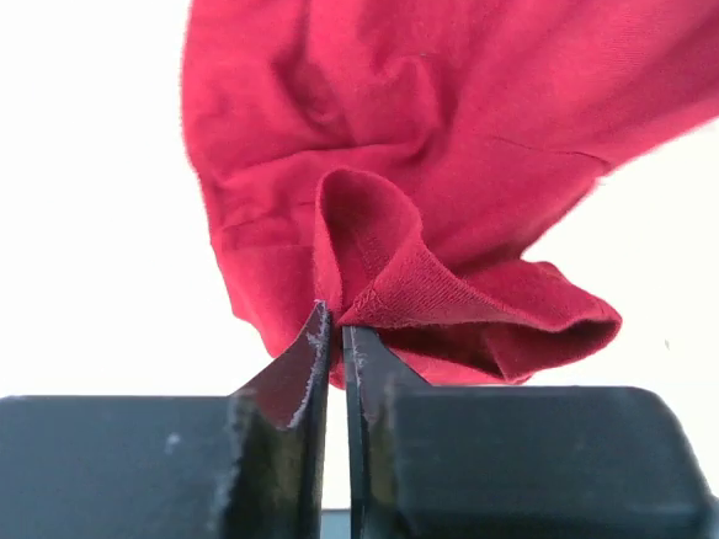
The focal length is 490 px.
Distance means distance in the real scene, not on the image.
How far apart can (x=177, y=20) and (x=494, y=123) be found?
175 mm

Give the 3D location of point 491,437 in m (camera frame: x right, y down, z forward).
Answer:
(0.009, 0.011, 0.033)

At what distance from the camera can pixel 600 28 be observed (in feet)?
0.628

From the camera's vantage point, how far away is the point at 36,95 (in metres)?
0.275

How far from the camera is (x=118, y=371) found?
314 mm

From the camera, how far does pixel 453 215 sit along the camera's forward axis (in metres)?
0.196

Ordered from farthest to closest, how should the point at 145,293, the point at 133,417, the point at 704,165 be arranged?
1. the point at 145,293
2. the point at 704,165
3. the point at 133,417

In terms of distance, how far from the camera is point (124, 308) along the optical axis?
0.989ft

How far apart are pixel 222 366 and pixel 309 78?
0.590 feet

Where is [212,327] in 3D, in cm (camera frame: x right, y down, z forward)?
(-9.0, 3.6, 29.5)

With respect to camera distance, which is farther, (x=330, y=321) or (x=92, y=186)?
(x=92, y=186)

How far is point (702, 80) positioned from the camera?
204 millimetres

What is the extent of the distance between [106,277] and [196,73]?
5.80 inches

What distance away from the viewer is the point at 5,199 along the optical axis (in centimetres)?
29.5

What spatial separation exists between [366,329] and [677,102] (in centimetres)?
17.9

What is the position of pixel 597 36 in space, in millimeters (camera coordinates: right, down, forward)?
(96, -94, 192)

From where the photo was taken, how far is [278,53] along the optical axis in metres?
0.220

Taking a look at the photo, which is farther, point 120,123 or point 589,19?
point 120,123

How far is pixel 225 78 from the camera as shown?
0.725 ft

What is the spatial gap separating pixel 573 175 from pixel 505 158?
0.029 meters

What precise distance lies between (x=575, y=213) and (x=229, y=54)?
0.186m

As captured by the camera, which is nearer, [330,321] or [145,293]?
[330,321]

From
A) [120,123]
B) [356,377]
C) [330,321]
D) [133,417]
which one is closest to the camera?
[133,417]
